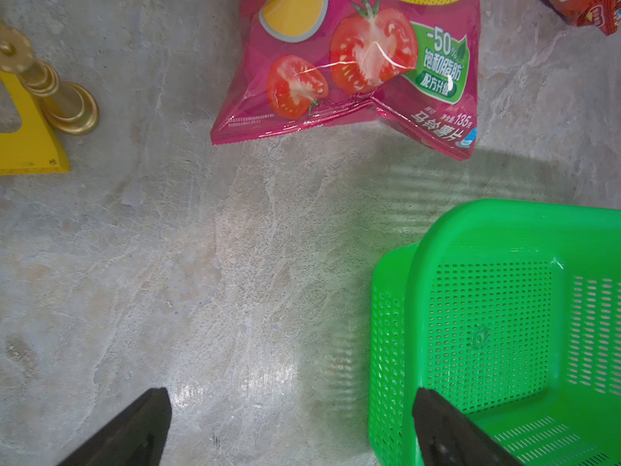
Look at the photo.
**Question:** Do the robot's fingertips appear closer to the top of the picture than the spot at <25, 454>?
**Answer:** yes

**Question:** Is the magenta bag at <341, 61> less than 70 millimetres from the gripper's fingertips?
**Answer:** no

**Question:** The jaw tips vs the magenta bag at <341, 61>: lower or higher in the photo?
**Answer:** lower

